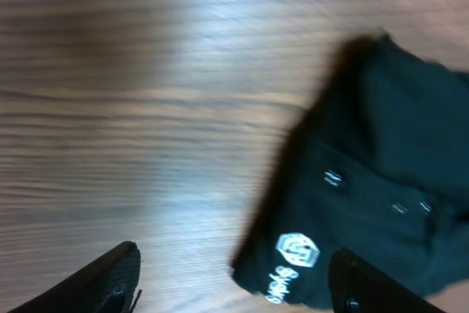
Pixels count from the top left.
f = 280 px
Q1. Should the jaws be shifted right to match up with the black garment @ 393,191? True or false?
A1. true

Q2. How far does the arm still need to advance before the fingertips are even with the black garment @ 393,191?
A2. 7.1 centimetres

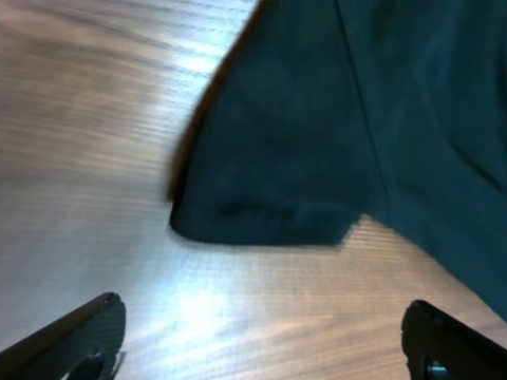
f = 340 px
Q3. Should the jaws be shifted right to match up with the black garment @ 405,111? True or false?
A3. true

Q4. How far does the arm still need to advance before the fingertips are even with the black garment @ 405,111?
A4. 13.7 centimetres

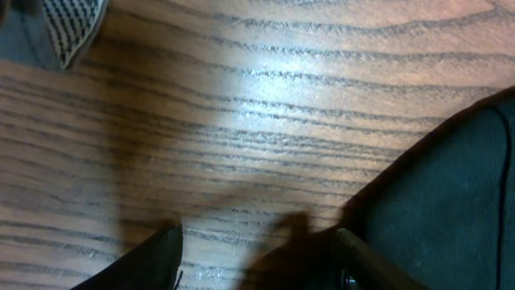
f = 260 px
Q5. Should the jaws be shifted right to match up with the dark fabric @ 440,217? True or false?
A5. true

Q6. How far does the arm still need to advance before the fingertips are even with the dark fabric @ 440,217?
A6. 0.8 centimetres

